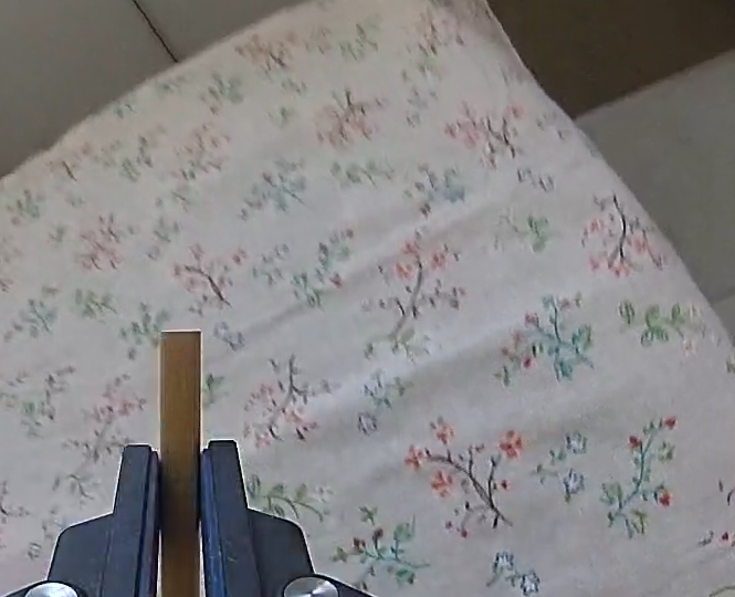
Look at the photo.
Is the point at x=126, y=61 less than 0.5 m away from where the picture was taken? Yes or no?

No

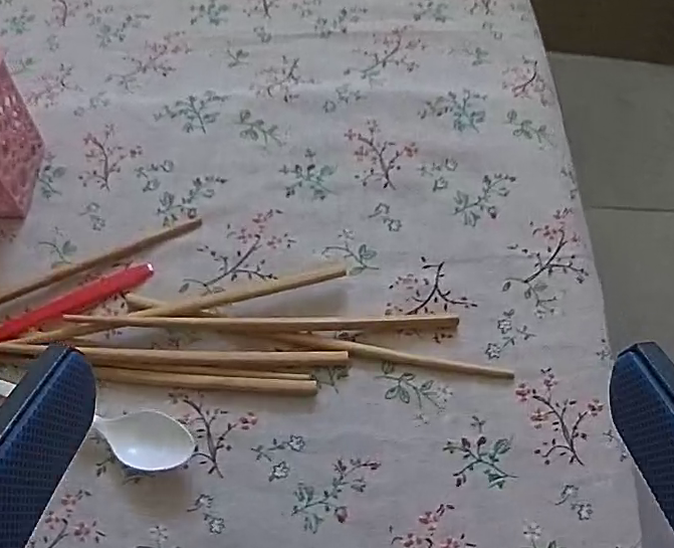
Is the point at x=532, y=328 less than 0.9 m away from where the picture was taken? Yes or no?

Yes

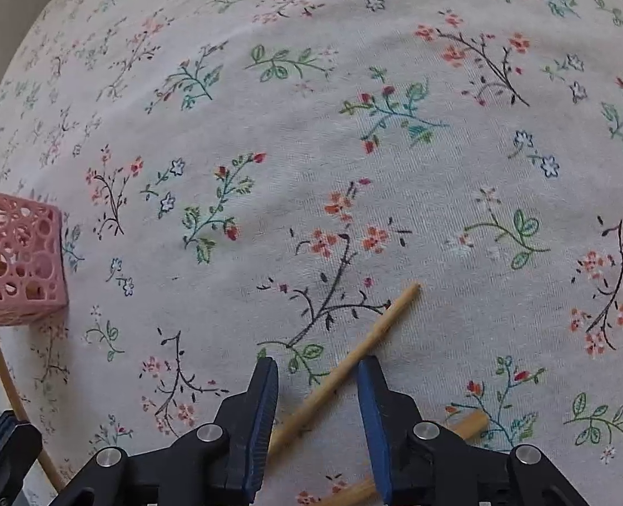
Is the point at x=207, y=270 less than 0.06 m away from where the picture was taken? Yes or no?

No

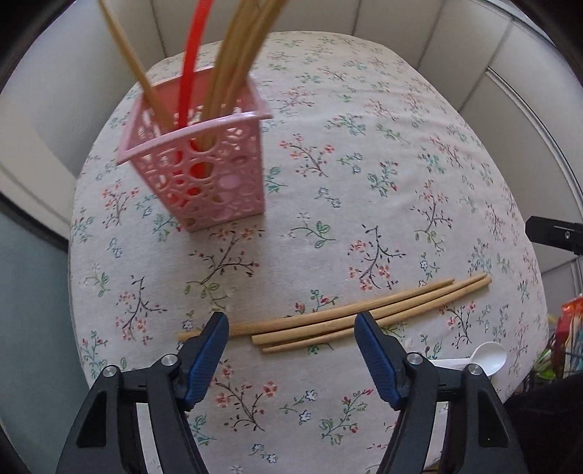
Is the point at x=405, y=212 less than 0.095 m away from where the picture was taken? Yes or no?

No

